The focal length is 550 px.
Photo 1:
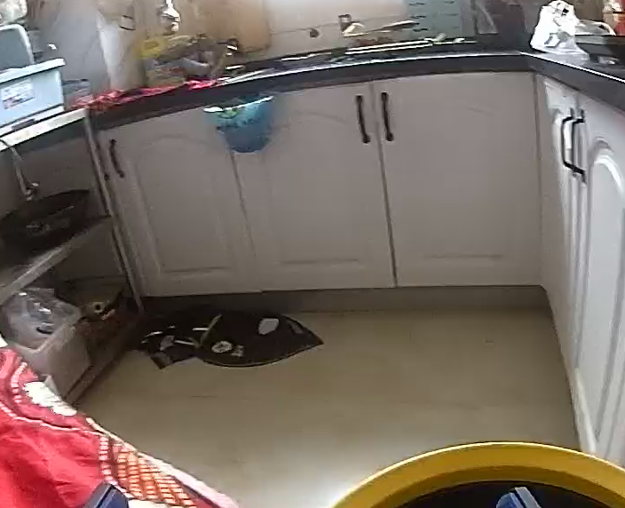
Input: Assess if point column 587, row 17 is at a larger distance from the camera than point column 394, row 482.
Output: Yes
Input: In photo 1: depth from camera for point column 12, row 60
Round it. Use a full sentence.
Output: Point column 12, row 60 lies at roughly 1.5 metres from the camera.
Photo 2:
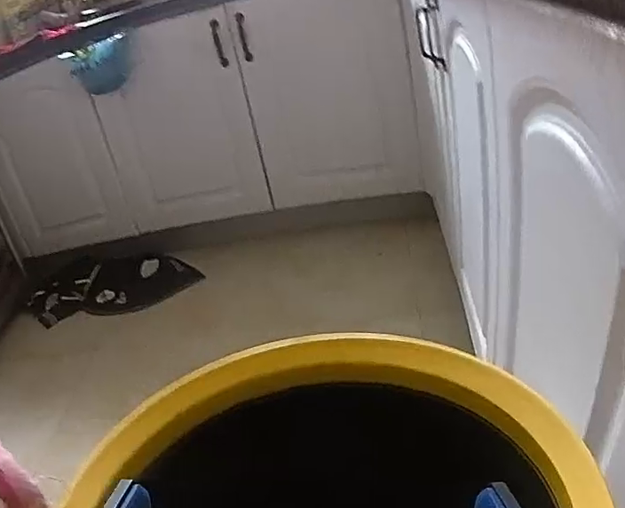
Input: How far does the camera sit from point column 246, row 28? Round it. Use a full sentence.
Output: Seen from the camera, point column 246, row 28 lies at a depth of 1.3 metres.
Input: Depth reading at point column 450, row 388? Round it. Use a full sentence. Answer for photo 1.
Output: Point column 450, row 388 appears at a camera distance of 1.2 metres.
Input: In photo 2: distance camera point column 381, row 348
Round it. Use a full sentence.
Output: The camera is separated from point column 381, row 348 by 0.3 metres.
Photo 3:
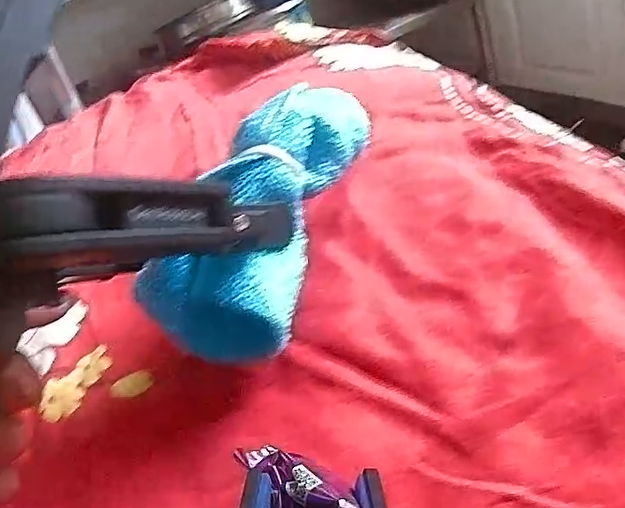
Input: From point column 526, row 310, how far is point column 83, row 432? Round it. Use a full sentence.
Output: Measured point to point, point column 526, row 310 and point column 83, row 432 are 0.2 metres apart.
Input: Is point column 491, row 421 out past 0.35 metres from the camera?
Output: No
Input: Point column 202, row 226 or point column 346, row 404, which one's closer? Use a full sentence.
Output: Point column 346, row 404 and point column 202, row 226 differ in depth, and the closer of them is point column 202, row 226.
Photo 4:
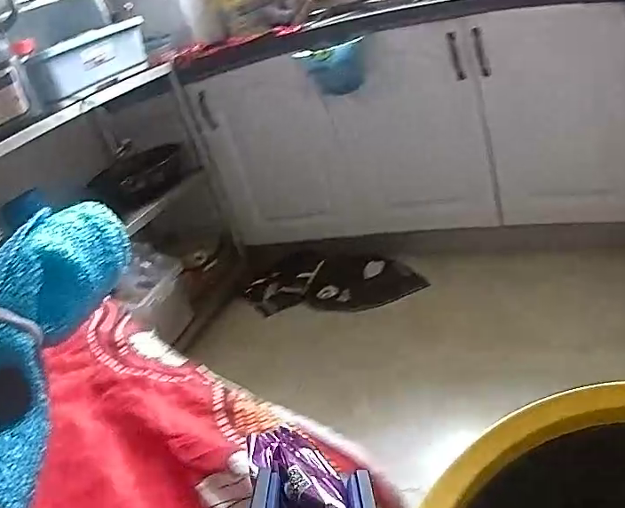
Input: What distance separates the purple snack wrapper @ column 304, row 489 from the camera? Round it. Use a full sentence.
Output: As far as I can tell, the purple snack wrapper @ column 304, row 489 is 0.1 metres from the camera.
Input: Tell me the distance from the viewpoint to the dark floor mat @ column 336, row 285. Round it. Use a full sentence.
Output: The depth of the dark floor mat @ column 336, row 285 is 1.6 metres.
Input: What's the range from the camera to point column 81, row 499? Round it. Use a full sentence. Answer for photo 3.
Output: The depth of point column 81, row 499 is 0.2 metres.
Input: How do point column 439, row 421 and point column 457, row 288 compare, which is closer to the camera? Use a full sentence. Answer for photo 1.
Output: Point column 439, row 421 and point column 457, row 288 differ in depth, and the closer of them is point column 439, row 421.
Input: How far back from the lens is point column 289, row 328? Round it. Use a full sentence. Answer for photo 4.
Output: Point column 289, row 328 sits 1.5 metres from the camera.
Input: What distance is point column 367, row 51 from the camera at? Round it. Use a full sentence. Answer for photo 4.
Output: The range from the camera to point column 367, row 51 is 1.4 metres.
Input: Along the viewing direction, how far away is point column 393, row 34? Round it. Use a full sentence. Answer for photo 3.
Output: The photo places point column 393, row 34 at a depth of 1.2 metres.
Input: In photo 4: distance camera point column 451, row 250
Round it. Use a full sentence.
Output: The camera's distance to point column 451, row 250 comes out to 1.6 metres.
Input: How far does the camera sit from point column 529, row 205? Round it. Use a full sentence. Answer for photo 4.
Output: Relative to the camera, point column 529, row 205 sits at a depth of 1.4 metres.
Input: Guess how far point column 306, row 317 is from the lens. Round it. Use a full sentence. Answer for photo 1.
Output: From where the picture was taken, point column 306, row 317 is about 1.7 metres away.
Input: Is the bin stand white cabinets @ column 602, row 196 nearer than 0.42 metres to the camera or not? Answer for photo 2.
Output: Yes
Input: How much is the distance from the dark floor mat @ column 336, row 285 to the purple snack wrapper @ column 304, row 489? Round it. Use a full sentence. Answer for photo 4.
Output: distance from the dark floor mat @ column 336, row 285 to the purple snack wrapper @ column 304, row 489 is roughly 1.5 metres
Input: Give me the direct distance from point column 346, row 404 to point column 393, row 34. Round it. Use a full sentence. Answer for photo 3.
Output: The 3D distance between point column 346, row 404 and point column 393, row 34 comes to 1.2 metres.
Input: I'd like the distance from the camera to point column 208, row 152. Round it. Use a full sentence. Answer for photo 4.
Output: The photo places point column 208, row 152 at a depth of 1.7 metres.
